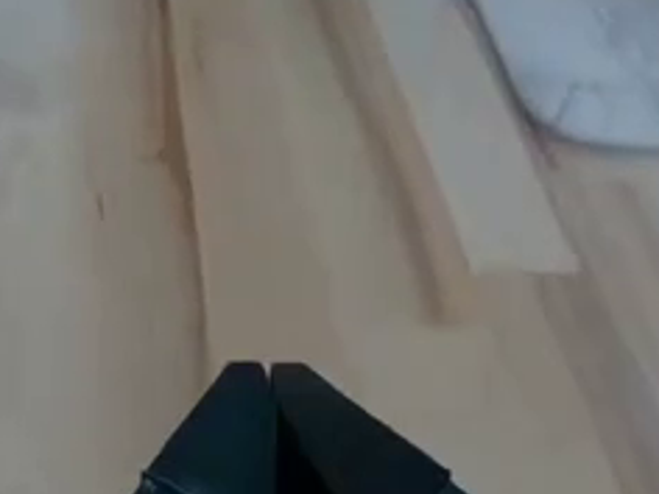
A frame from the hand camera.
Question: How far does the surface at (344, 18) lie from the point of view of this shot?
(a) 100 mm
(b) 203 mm
(c) 410 mm
(d) 50 mm
Answer: c

Question: How much distance separates the camera from the surface at (205, 353)?
(a) 390 mm
(b) 180 mm
(c) 265 mm
(d) 573 mm
Answer: c

Question: Say how far the surface at (205, 353) is from the surface at (249, 29).
(a) 706 mm
(b) 173 mm
(c) 350 mm
(d) 1425 mm
Answer: b

Question: Tell me the distance from the viewpoint to the surface at (249, 29).
(a) 269 mm
(b) 554 mm
(c) 386 mm
Answer: c

